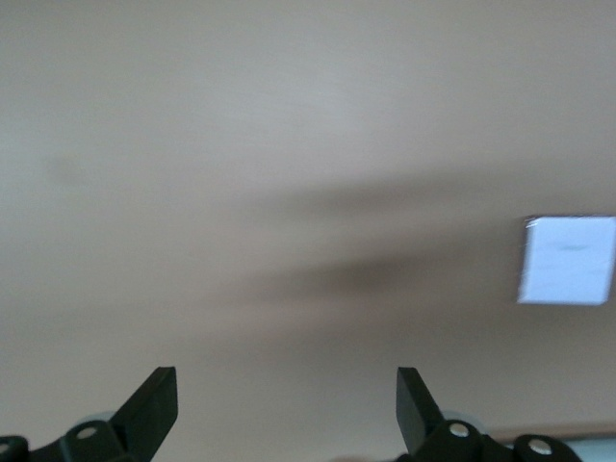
[INFO] pixel (x=446, y=235) depth value (m): 0.363
[INFO] viewer distance to pixel (x=318, y=442) (m): 0.433
[INFO] range to pixel (x=118, y=204) (m): 0.381
[INFO] nearer of pixel (x=565, y=161) and pixel (x=174, y=303): pixel (x=565, y=161)
